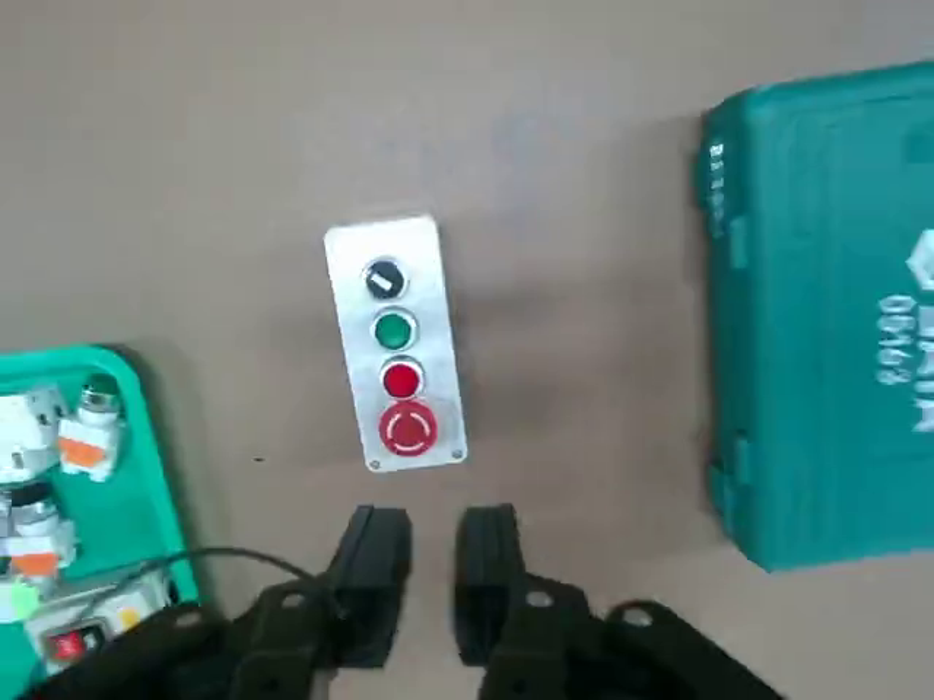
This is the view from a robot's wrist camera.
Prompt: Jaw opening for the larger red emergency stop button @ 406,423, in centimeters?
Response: 3.7

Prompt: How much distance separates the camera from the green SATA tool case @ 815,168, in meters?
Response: 0.351

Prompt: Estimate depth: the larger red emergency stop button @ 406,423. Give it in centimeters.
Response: 37.2

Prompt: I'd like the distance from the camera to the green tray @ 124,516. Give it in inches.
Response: 18.4

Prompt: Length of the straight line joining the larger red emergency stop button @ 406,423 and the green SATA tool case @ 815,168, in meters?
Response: 0.306

